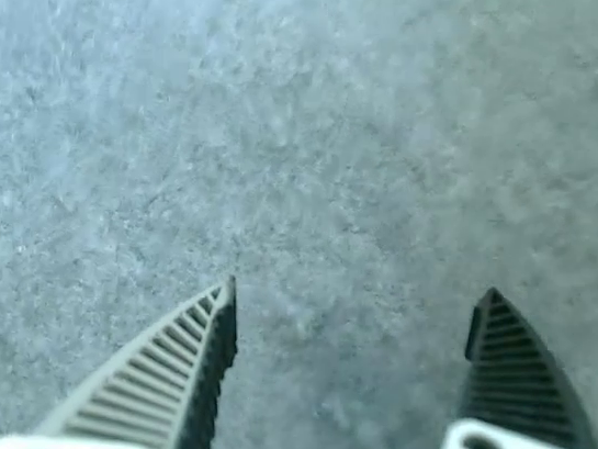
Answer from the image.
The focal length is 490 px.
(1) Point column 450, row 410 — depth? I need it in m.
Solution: About 0.20m
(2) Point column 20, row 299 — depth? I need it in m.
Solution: About 0.20m
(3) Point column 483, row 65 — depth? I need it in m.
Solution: About 0.23m
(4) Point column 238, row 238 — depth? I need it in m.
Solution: About 0.21m
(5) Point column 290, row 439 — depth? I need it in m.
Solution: About 0.19m
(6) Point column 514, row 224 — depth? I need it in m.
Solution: About 0.21m
